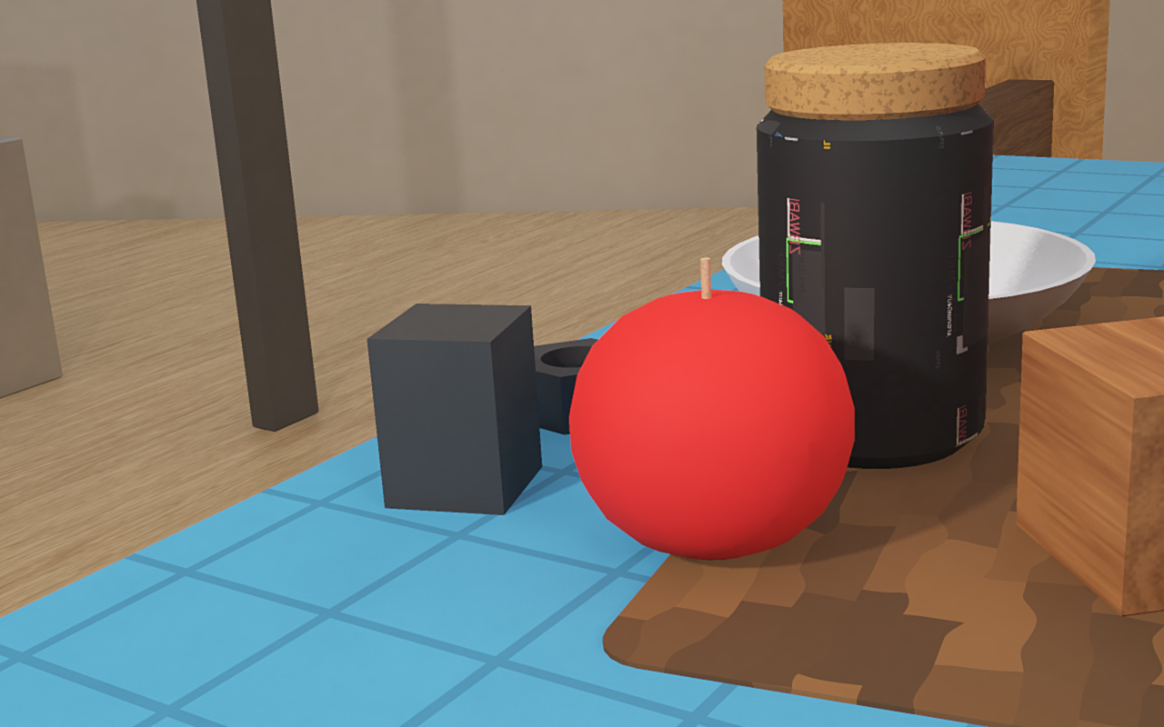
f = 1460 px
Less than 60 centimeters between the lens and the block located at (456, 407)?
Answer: yep
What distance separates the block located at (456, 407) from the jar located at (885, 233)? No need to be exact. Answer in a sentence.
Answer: It's about 13 centimeters.
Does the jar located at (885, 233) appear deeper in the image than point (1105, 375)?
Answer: yep
